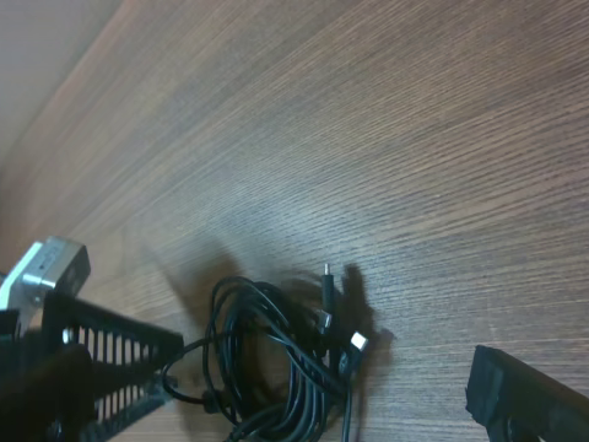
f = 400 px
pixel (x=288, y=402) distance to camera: 22.0 cm
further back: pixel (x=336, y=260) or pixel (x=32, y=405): pixel (x=336, y=260)
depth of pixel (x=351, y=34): 24.3 cm
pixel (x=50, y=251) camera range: 26.9 cm
